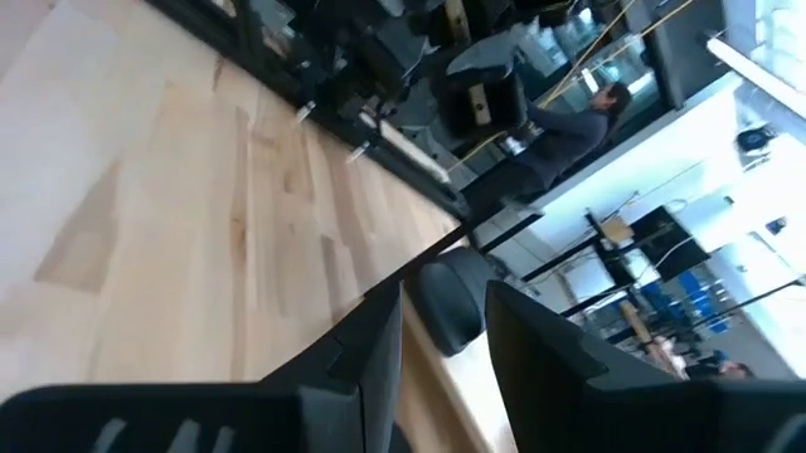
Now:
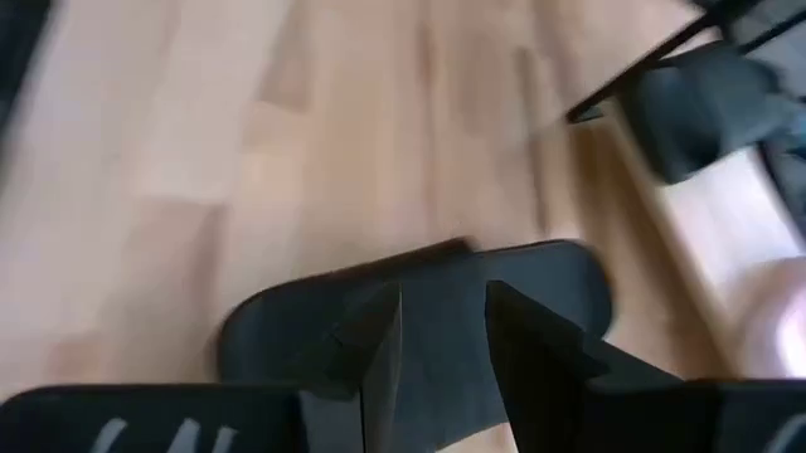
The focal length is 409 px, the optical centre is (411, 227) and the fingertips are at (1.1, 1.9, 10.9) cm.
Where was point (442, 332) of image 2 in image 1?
out of view
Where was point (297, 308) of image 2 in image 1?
out of view
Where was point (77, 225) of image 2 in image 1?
out of view
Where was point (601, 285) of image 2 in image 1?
[406, 451]
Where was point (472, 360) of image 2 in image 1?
out of view
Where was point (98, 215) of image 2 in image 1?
out of view
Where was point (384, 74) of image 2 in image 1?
[195, 253]
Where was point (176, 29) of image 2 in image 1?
out of view
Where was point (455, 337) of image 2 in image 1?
out of view
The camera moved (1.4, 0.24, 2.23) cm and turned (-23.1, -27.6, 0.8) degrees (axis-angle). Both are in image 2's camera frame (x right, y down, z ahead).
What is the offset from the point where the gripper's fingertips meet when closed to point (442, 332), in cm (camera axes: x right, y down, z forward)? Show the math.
In image 1: out of view, so can't triangulate
Depth ≈ 20.3 cm
Right of the camera = (x − centre x) × depth / focal length = (442 − 411) × 20.3 / 409 = 1.5 cm
Down from the camera = (y − centre y) × depth / focal length = (332 − 227) × 20.3 / 409 = 5.2 cm
From the fingertips = (right, down, depth) − fingertips = (1.5, 5.2, 20.3) − (1.1, 1.9, 10.9) = (0.4, 3.3, 9.4) cm
If I closed now, would that point be between the fingertips? no
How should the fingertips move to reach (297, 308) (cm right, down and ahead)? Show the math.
In image 1: out of view, so can't triangulate
Depth ≈ 18.9 cm
Right of the camera = (x − centre x) × depth / focal length = (297 − 411) × 18.9 / 409 = -5.3 cm
Down from the camera = (y − centre y) × depth / focal length = (308 − 227) × 18.9 / 409 = 3.7 cm
From the fingertips = (right, down, depth) − fingertips = (-5.3, 3.7, 18.9) − (1.1, 1.9, 10.9) = (-6.4, 1.8, 8.0) cm
If I closed now, would that point be between the fingertips? no
